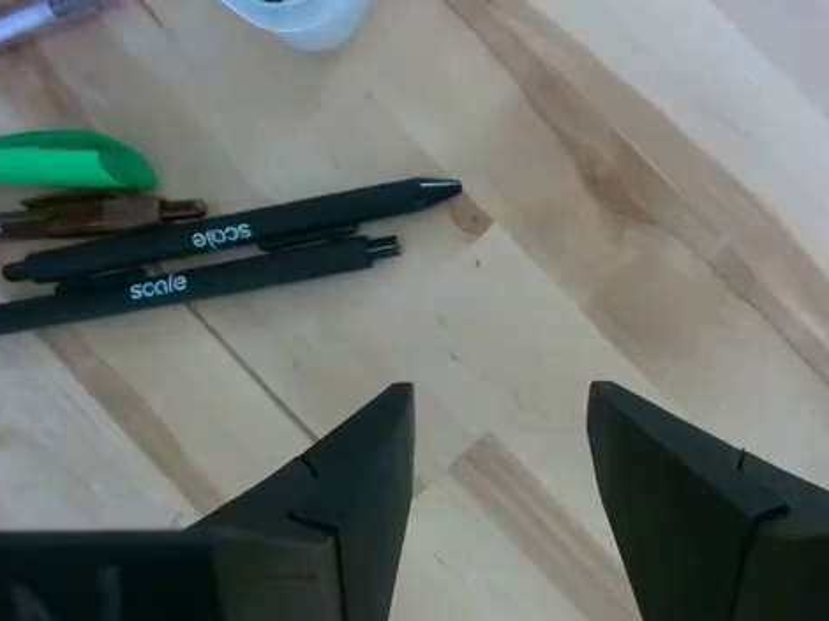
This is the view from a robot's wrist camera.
What do the fingertips have to move, sideways, up/down and forward/back, to reach the brown pen at 64,214?
a. left 133 millimeters / up 23 millimeters / forward 80 millimeters b. right 133 millimeters / up 23 millimeters / forward 80 millimeters c. right 133 millimeters / down 23 millimeters / forward 80 millimeters d. left 133 millimeters / down 23 millimeters / forward 80 millimeters
Answer: a
How far apart are the jaw tips and the dark pen at 103,299?
a. 65 millimeters b. 139 millimeters
Answer: b
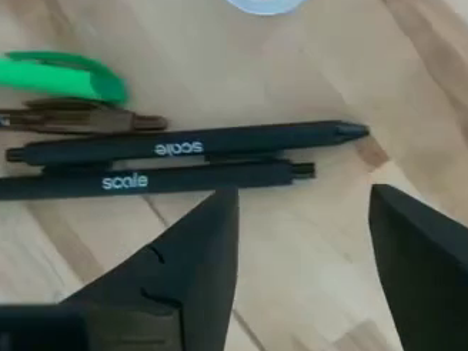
What do the fingertips have to move, sideways, up/down and forward/back, to reach the green pen at 52,73?
a. right 97 millimeters / up 13 millimeters / forward 83 millimeters b. left 97 millimeters / up 13 millimeters / forward 83 millimeters
Answer: b
How far apart are the jaw tips and the brown pen at 64,116?
a. 198 millimeters b. 123 millimeters
Answer: b
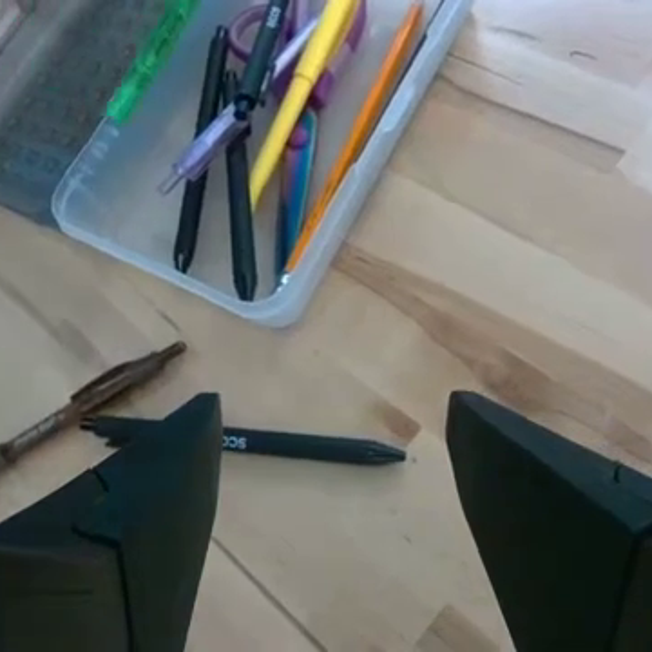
What do the fingertips have to move, sideways, up/down and forward/back, to reach the dark pen at 285,444?
a. left 14 millimeters / down 72 millimeters / forward 108 millimeters b. left 14 millimeters / up 72 millimeters / forward 108 millimeters
Answer: a
How far apart are the jaw tips and the yellow pen at 317,64?
a. 408 millimeters b. 221 millimeters
Answer: b
